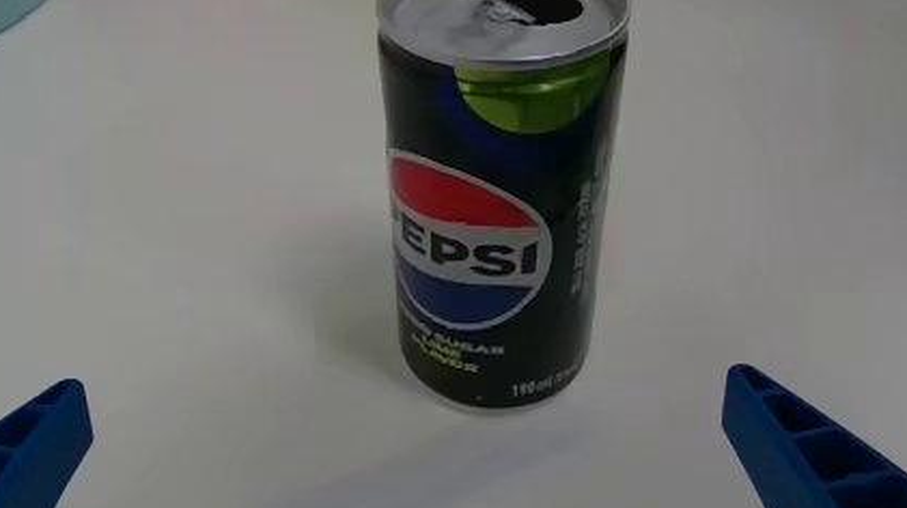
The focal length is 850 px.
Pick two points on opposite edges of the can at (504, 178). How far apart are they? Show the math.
Actual span ~ 4.7 cm
Edges: (391, 178), (608, 178)
Span in the image = 608 - 391 = 217 px
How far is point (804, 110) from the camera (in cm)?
31.6
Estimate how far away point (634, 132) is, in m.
0.31
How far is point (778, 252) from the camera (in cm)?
25.6
